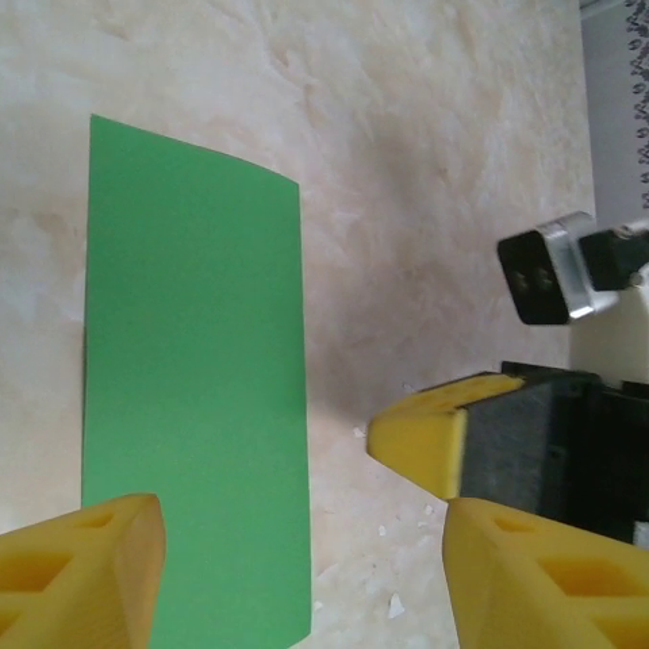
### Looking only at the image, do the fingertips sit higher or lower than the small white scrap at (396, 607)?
higher

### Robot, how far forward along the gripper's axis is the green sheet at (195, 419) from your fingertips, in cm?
9.3 cm

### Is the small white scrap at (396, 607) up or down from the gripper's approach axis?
down

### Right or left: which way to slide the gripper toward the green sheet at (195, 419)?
left

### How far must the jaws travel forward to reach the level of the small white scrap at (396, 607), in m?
0.118 m

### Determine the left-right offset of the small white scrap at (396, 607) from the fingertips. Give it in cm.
right by 5.0 cm

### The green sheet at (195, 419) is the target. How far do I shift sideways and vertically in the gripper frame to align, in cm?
left by 4.0 cm / down by 4.5 cm

